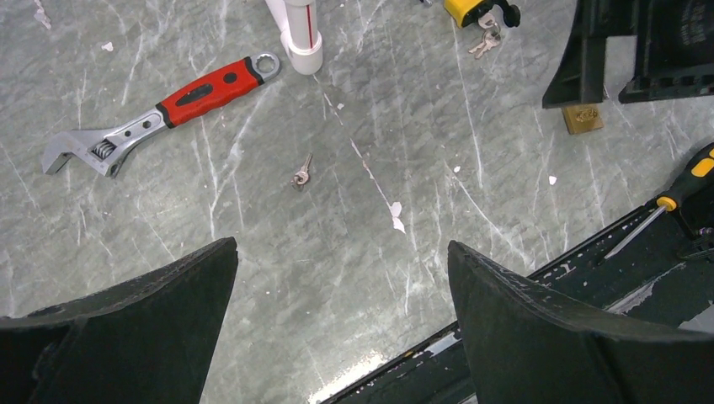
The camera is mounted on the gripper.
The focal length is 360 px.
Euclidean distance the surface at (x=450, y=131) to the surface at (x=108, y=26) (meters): 0.39
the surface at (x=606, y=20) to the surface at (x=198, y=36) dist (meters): 0.39
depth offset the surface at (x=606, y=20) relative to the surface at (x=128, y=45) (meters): -0.11
